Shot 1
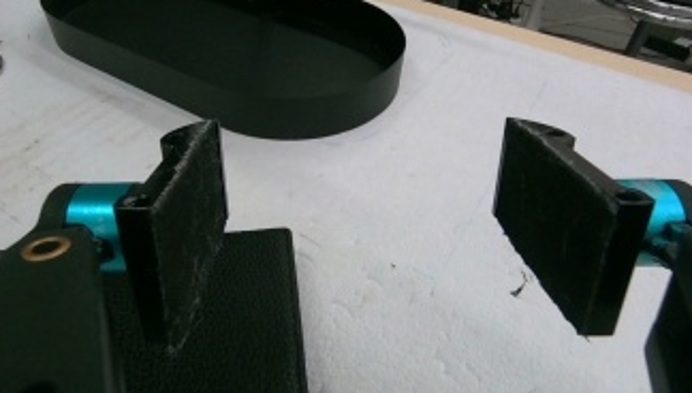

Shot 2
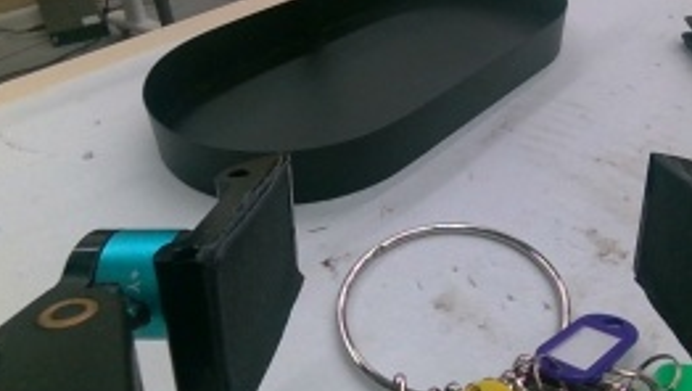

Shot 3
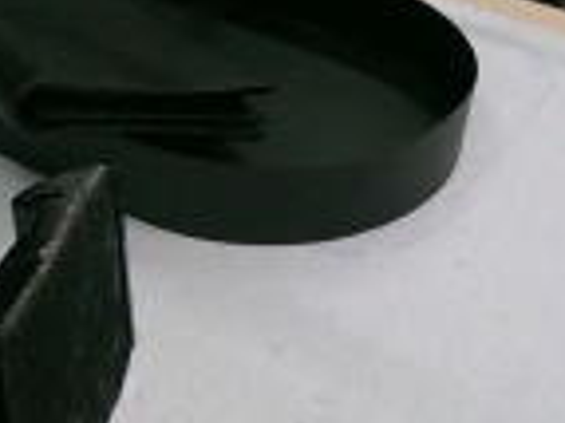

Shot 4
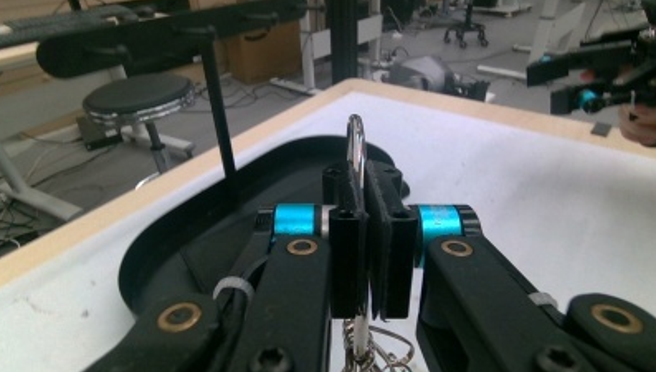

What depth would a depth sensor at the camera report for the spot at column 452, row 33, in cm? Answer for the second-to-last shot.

approximately 33.2 cm

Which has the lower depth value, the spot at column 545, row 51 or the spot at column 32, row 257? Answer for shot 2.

the spot at column 32, row 257

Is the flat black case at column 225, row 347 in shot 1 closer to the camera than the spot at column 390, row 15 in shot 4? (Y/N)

Y

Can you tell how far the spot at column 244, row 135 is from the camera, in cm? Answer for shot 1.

approximately 27.5 cm

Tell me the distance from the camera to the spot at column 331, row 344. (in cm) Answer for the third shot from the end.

approximately 20.9 cm

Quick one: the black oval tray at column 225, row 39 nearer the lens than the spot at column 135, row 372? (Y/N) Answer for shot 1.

N

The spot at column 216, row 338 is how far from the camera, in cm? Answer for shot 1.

approximately 16.7 cm

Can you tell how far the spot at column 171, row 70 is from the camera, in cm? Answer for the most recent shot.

approximately 255.8 cm

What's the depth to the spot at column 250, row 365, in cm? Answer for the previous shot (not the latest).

approximately 23.0 cm

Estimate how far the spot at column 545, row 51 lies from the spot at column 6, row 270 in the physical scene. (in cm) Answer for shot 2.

approximately 30.7 cm

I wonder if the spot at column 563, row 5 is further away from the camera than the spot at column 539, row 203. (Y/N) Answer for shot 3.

Y

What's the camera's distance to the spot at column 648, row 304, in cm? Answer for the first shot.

approximately 20.8 cm

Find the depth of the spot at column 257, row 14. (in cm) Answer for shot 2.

approximately 37.4 cm

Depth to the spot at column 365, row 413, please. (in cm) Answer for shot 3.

approximately 21.8 cm

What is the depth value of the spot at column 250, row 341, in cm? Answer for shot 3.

approximately 23.7 cm

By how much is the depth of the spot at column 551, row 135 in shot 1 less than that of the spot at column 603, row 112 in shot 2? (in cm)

21.6 cm

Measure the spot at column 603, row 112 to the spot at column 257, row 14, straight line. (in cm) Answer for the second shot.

approximately 22.3 cm

